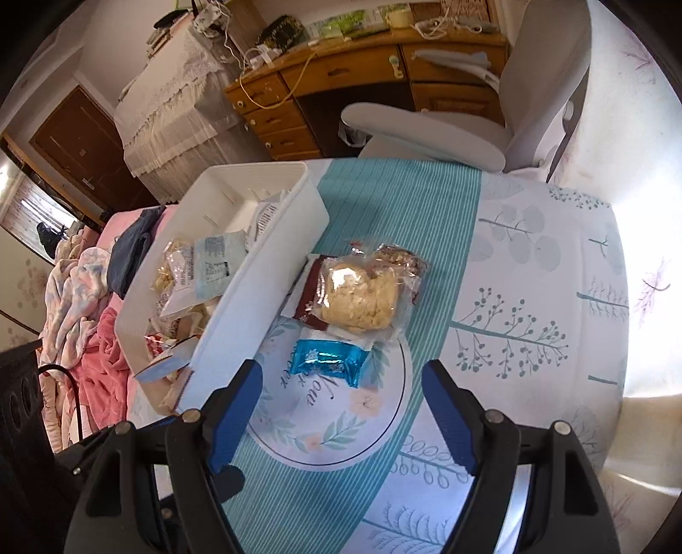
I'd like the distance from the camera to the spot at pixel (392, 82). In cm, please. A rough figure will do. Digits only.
66
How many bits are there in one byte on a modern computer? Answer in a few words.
Eight bits
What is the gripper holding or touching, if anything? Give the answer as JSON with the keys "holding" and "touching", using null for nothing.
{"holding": null, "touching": null}
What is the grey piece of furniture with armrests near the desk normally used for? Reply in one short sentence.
It is normally used for sitting on, such as when working at a desk.
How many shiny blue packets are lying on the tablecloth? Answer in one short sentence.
There is one shiny blue packet on the tablecloth.
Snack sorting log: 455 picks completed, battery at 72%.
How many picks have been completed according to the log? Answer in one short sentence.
The log says 455 picks have been completed.
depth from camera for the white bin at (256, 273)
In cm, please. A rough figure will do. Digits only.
24
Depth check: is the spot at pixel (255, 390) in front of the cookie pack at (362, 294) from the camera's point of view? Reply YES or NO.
YES
